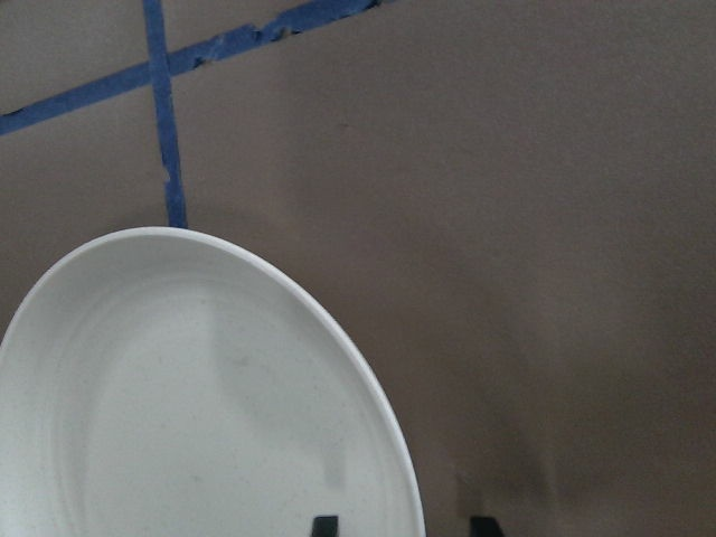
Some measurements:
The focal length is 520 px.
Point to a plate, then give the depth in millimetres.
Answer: (201, 392), 210 mm
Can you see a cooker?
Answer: no
